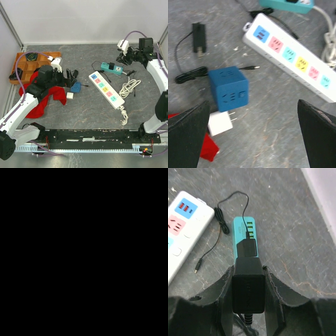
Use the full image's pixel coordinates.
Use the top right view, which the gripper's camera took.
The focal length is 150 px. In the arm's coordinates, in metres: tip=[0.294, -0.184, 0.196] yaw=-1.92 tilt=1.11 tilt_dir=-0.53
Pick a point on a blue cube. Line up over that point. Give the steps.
Blue cube: pixel (228, 87)
Spot straight below the gripper: (228, 109)
Gap right in the image ≈ -0.006 m
Gap up in the image ≈ 0.035 m
Image right, in the arm's axes = (cos(yaw), sin(yaw)) = (cos(-1.92), sin(-1.92)) = (-0.342, -0.940)
Image up, in the arm's axes = (-sin(yaw), cos(yaw)) = (0.940, -0.342)
Move = gap right × image right + gap up × image up = -0.006 × (-0.342, -0.940) + 0.035 × (0.940, -0.342) = (0.035, -0.006) m
Goal = tip + move = (0.294, -0.184) + (0.035, -0.006) = (0.329, -0.190) m
Distance to move = √(0.035² + (-0.006)²) = 0.036 m
Lined up already (within 0.02 m)? 0.036 ≥ 0.02, so no
